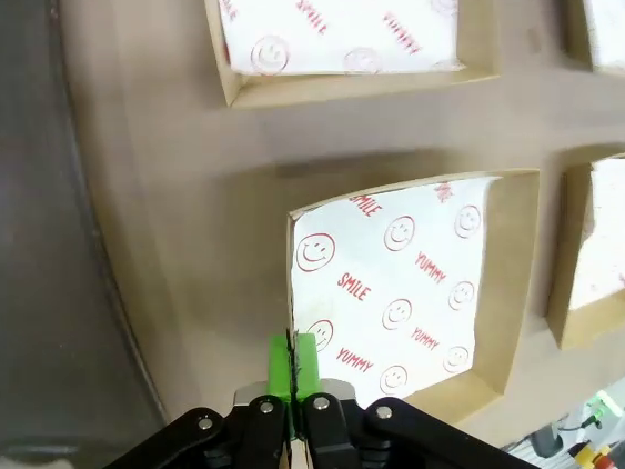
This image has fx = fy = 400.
Give me the difference in range between pixel (92, 289) and pixel (191, 5), the first being farther. Report lengths in cm. Roughly is fine. Answer: 3cm
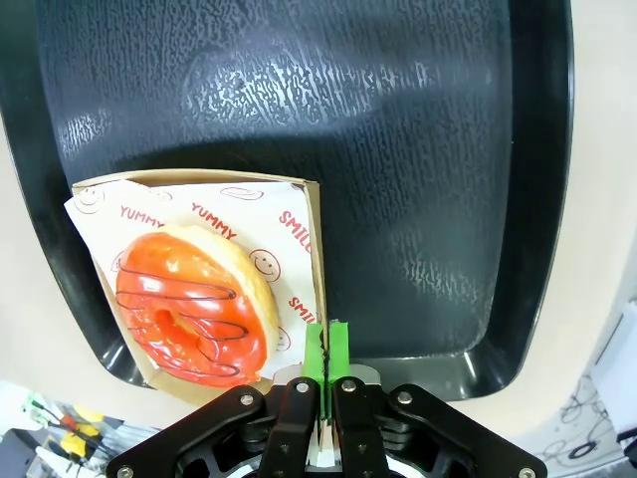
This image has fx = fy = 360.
Give me the difference in range between pixel (357, 334) and pixel (378, 457), the first being farther. Report lengths in cm. Roughly is fine. Answer: 14cm
